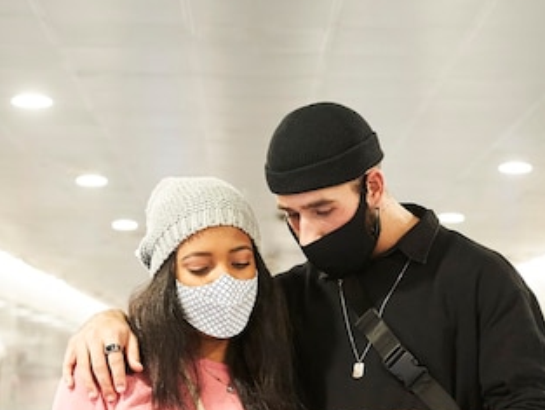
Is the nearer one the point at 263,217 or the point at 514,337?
the point at 514,337

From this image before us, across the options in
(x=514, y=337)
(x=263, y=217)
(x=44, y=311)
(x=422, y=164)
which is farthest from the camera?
(x=44, y=311)

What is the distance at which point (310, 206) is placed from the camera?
10.7 ft

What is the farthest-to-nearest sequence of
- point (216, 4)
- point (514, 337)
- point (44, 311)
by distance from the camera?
point (44, 311)
point (216, 4)
point (514, 337)

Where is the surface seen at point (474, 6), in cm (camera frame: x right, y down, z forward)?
(126, -124, 869)

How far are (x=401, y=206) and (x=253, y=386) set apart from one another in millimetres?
630

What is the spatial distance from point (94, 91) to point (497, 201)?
7422mm

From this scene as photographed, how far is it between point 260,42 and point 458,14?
1508 millimetres

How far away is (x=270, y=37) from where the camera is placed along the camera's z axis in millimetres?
9530

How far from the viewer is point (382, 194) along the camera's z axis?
11.1 feet

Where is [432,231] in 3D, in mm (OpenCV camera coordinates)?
(392, 64, 3402)

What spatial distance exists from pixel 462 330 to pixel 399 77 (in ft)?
24.4

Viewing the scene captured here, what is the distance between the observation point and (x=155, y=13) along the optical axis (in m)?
9.00

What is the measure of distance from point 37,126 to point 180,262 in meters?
9.77

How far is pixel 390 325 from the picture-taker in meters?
3.33

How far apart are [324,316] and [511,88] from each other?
783 cm

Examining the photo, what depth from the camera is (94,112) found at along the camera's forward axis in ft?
40.0

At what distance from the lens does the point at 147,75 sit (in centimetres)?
1074

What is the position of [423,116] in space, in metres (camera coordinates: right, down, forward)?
(1.32, -0.77, 12.10)

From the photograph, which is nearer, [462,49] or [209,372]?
[209,372]

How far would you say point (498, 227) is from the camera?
66.2 feet

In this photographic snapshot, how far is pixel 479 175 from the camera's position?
15318 millimetres

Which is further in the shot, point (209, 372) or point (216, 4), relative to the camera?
point (216, 4)
